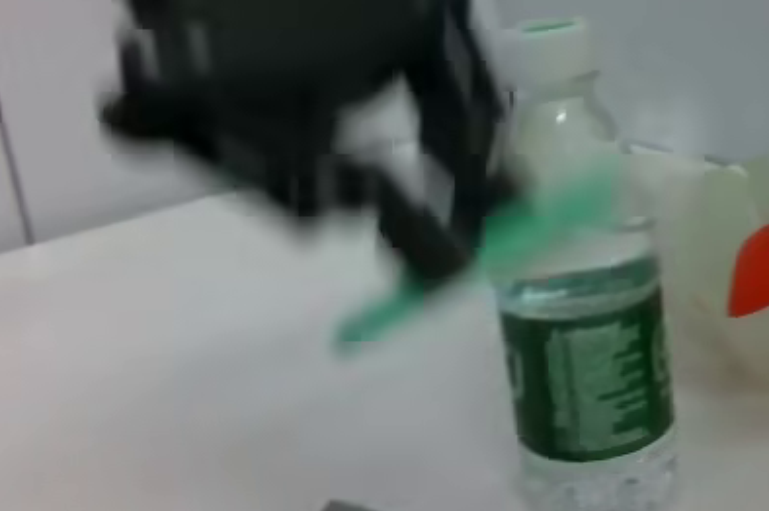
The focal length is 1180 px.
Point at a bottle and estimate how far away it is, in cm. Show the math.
Position in the image: (580, 309)
Endpoints: (497, 285), (656, 264)
Size in the image = √((656 − 497)² + (285 − 264)²) = 160 px
True size ≈ 5.7 cm
Distance from the camera = focal length × true size / size in the image = 1180 × 5.7 / 160 = 42.0 cm
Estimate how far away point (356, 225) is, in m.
0.81
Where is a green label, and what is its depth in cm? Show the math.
Position in the image: (590, 377)
Endpoints: (513, 392), (666, 369)
Size in the image = √((666 − 513)² + (392 − 369)²) = 155 px
True size ≈ 5.6 cm
Distance from the camera = focal length × true size / size in the image = 1180 × 5.6 / 155 = 42.6 cm
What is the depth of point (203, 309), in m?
0.70
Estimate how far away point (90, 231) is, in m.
0.88
